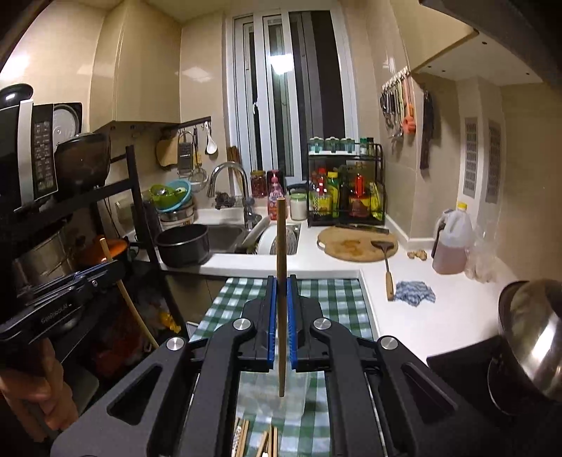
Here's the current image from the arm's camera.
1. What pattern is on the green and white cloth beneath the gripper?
A checkered pattern
2. please estimate depth for the round wooden cutting board at (351, 246)
No need to be exact.
about 82 centimeters
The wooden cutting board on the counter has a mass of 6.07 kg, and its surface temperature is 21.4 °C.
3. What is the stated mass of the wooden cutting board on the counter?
6.07 kg
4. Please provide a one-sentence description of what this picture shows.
A gripper holds a thin wooden stick upright in a kitchen with a white countertop, a sink, cookware and hanging utensils.
5. I'm trying to figure out how much farther back the green-and-white checked cloth at (337, 299) is than the blue rag at (415, 292). Any idea? No need to be exact.
about 14 centimeters
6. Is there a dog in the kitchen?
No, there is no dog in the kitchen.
